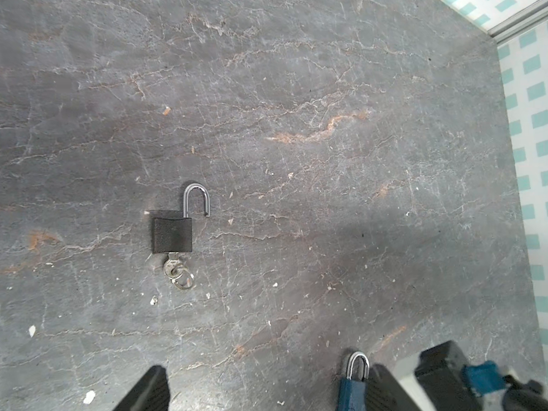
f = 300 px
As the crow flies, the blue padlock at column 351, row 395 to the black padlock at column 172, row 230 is 24.6 centimeters.
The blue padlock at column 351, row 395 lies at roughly 31.9 centimeters from the camera.
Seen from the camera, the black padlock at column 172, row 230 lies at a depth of 25.1 centimeters.
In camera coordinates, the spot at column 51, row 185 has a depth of 22.1 centimeters.
